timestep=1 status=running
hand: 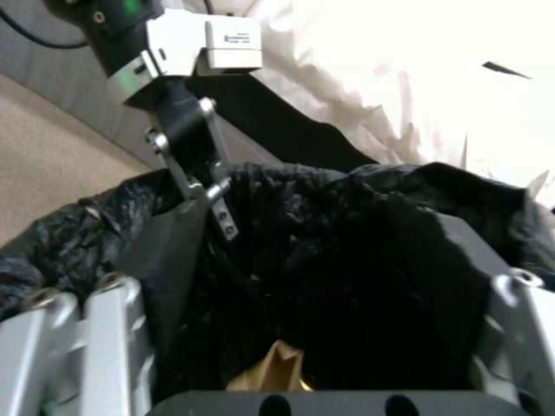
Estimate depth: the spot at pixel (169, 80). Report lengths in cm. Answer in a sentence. The spot at pixel (169, 80) lies at roughly 18 cm from the camera.
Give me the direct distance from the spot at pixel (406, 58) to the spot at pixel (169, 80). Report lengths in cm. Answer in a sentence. As the crow flies, the spot at pixel (406, 58) to the spot at pixel (169, 80) is 56 cm.
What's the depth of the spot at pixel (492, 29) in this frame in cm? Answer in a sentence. The range from the camera to the spot at pixel (492, 29) is 150 cm.
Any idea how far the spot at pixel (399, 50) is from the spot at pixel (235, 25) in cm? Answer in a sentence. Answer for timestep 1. Measured in 3D, the distance from the spot at pixel (399, 50) to the spot at pixel (235, 25) is 49 cm.
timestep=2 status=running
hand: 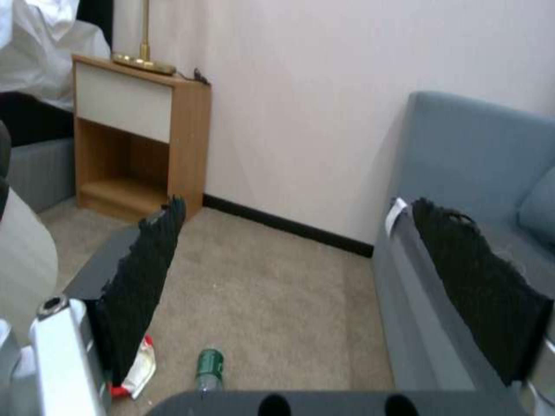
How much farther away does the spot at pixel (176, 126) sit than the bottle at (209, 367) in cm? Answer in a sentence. The spot at pixel (176, 126) is farther from the camera than the bottle at (209, 367) by 41 cm.
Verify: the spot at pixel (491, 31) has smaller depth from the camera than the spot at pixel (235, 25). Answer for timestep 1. no
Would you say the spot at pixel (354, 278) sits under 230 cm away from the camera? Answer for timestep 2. yes
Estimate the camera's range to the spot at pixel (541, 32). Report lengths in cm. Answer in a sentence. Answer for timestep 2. The estimated depth of the spot at pixel (541, 32) from the camera is 101 cm.
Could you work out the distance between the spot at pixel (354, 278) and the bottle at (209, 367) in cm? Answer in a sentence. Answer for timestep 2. The straight-line distance between the spot at pixel (354, 278) and the bottle at (209, 367) is 68 cm.
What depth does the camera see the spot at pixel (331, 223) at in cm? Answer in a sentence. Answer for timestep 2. The depth at the spot at pixel (331, 223) is 128 cm.
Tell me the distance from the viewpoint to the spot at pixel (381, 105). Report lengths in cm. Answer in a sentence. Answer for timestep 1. Looking through the camera, the spot at pixel (381, 105) is about 60 cm away.
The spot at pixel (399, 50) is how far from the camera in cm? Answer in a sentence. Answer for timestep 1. The spot at pixel (399, 50) is at a depth of 58 cm.
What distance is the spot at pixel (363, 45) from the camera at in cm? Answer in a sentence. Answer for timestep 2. Looking through the camera, the spot at pixel (363, 45) is about 112 cm away.
